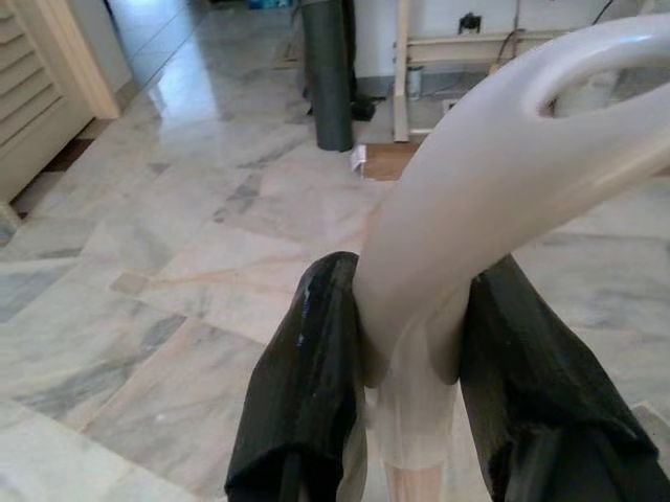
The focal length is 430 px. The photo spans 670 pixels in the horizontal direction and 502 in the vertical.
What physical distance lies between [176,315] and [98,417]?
9.86 inches

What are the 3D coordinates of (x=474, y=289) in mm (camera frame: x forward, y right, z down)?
(72, 24, 8)

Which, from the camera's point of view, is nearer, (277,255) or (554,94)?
(554,94)

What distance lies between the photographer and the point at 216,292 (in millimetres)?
1012

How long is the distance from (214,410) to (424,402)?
2.682 feet

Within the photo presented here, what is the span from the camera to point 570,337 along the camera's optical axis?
2.57 inches

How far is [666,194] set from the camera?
44.73 inches

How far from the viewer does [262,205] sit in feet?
4.04

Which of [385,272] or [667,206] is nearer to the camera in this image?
[385,272]

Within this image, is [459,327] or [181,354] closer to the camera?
[459,327]

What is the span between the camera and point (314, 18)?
3.790 feet

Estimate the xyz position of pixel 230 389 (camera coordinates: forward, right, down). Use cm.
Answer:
(83.6, -20.6, 29.0)

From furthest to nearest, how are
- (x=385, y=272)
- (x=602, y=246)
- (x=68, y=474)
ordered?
(x=602, y=246) > (x=68, y=474) > (x=385, y=272)

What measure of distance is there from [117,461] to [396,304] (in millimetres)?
886

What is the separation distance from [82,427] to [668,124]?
0.99 m

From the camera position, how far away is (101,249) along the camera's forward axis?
3.784ft

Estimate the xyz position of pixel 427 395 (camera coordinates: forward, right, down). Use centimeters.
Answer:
(8.5, 1.9, 3.1)

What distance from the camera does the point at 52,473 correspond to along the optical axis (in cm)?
75.3

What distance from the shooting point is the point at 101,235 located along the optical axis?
119.7 centimetres

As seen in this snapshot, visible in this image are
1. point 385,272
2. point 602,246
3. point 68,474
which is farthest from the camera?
point 602,246

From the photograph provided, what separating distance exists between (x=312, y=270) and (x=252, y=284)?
0.96m

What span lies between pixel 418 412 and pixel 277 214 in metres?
1.13

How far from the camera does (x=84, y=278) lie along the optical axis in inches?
42.50
